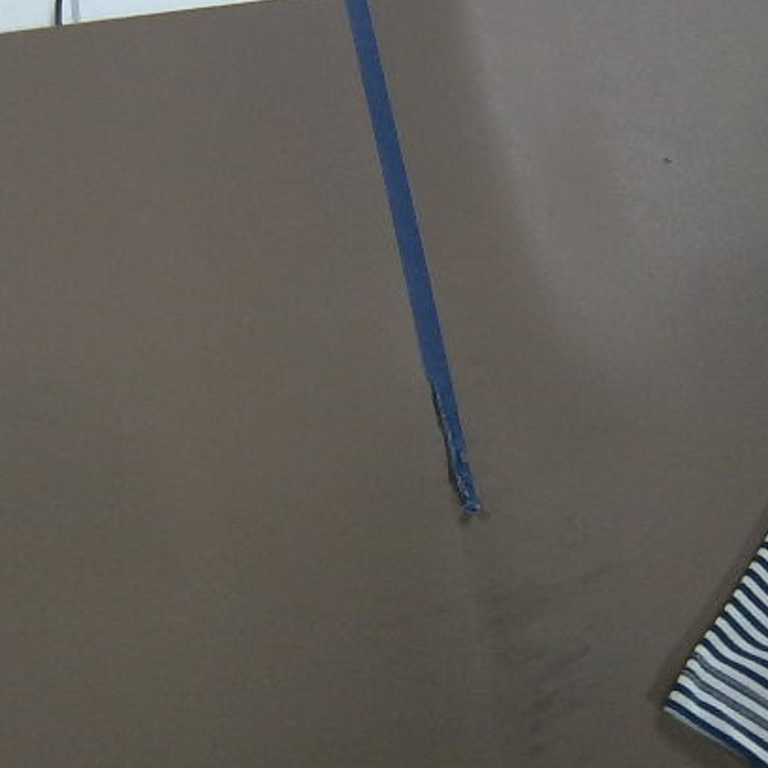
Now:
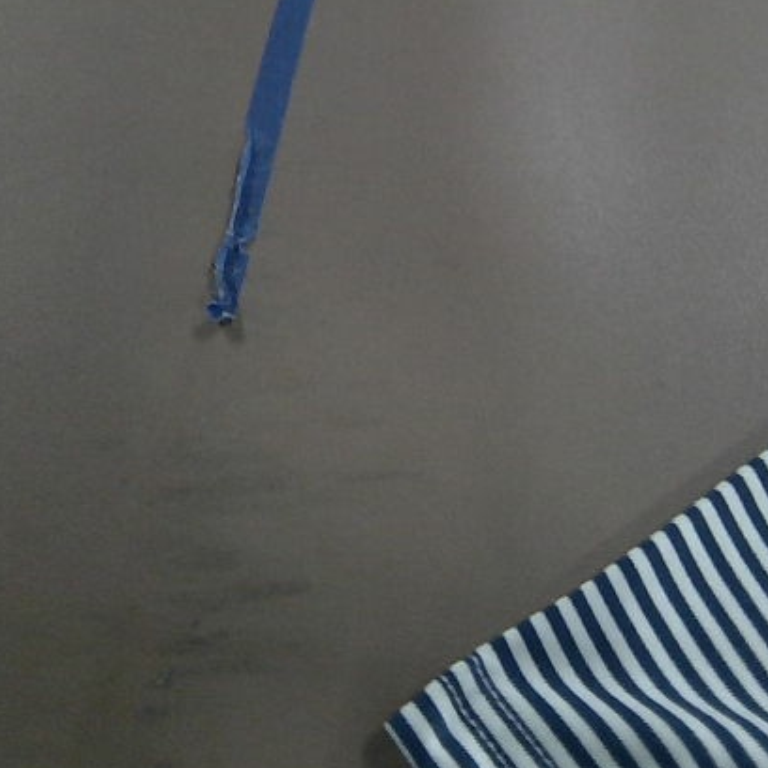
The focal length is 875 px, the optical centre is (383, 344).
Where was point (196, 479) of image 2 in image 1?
[502, 610]
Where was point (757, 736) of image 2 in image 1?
out of view
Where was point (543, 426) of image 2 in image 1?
[676, 509]
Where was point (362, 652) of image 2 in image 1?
[633, 673]
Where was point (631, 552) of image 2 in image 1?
[751, 565]
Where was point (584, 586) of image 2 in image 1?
[735, 593]
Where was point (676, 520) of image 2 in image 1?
[767, 539]
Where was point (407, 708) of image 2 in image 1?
[673, 695]
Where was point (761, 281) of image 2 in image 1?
[760, 376]
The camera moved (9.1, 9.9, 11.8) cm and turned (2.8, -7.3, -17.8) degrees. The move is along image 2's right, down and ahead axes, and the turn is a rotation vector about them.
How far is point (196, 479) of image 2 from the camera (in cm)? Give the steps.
Same point in image 1: (502, 610)
Lens distortion: small
Without the rotation = (502, 610) rotated by (-2.8, 7.3, 17.8) degrees = (521, 705)
Parallax in x = 521 − 196 = 325 px
Pixels from centre = 521 − 383 = 138 px
Depth = (focal length × move right − pixels from centre × move ahead) / parallax = (875 × 9.1 − 138 × 11.8) / 325 = (7962.5 − 1628.4) / 325 = 6334.1 / 325 = 19.5 cm
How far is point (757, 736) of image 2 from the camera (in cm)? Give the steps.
Same point in image 1: out of view, so can't triangulate
Estimated depth ≈ 17.0 cm
